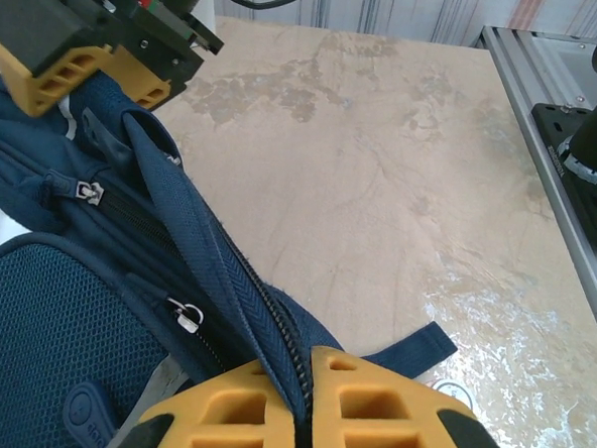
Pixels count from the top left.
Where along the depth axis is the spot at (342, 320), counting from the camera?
27 cm
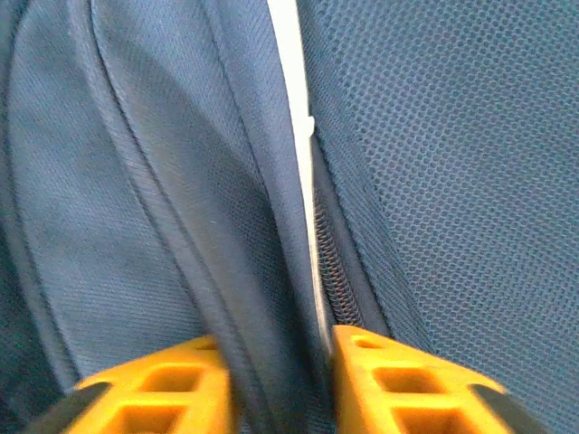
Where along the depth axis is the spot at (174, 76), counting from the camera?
9 cm
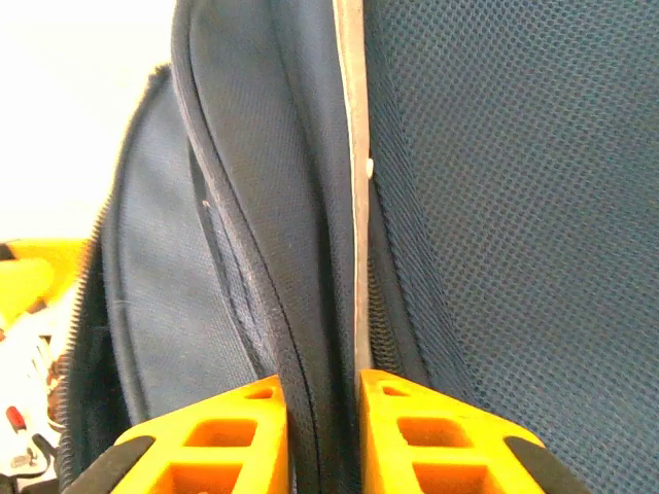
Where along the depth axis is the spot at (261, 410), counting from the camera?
7 cm
